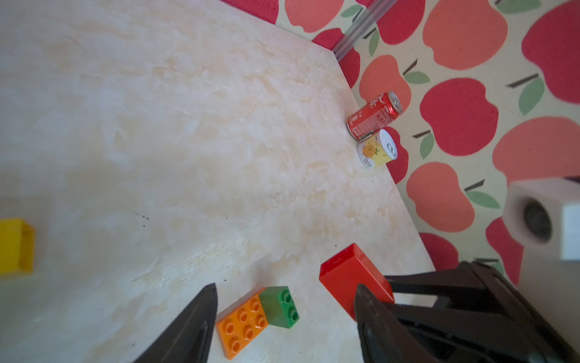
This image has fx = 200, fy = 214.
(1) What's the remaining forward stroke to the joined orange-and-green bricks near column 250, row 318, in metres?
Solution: 0.066 metres
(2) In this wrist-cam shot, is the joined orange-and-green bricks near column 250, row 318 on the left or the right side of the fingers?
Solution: Left
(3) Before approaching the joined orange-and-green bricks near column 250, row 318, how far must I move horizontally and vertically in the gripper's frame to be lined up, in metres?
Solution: 0.037 metres left; 0.133 metres down
